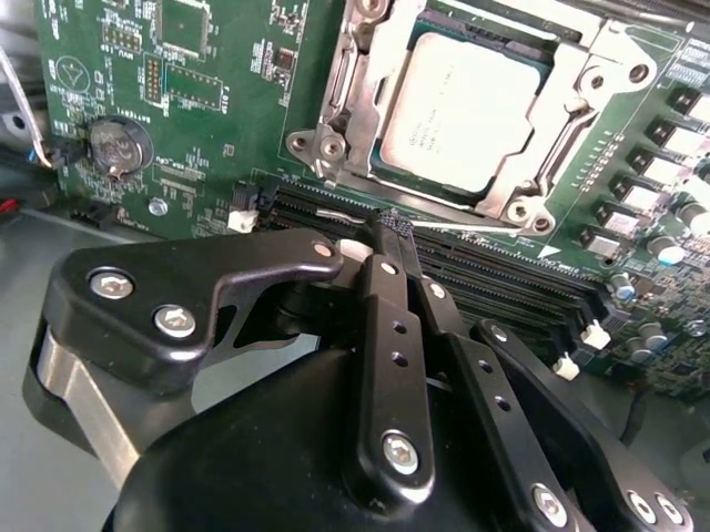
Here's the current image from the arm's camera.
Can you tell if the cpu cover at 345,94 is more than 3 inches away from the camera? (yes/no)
Yes.
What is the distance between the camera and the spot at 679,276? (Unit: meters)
0.168
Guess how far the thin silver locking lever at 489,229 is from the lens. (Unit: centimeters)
16.5
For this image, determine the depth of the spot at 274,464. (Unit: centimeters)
6.2
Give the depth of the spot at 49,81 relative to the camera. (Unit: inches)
6.3
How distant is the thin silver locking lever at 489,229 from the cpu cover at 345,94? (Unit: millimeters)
72
